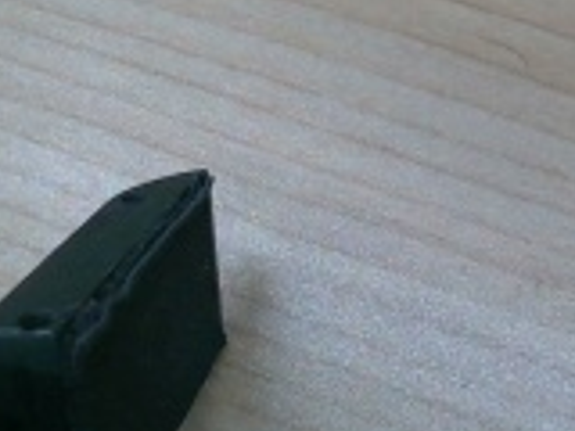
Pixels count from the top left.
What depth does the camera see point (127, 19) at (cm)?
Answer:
Approximately 13.0 cm
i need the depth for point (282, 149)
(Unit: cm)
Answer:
Approximately 11.6 cm
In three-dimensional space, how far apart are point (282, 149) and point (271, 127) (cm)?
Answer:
Approximately 0.4 cm
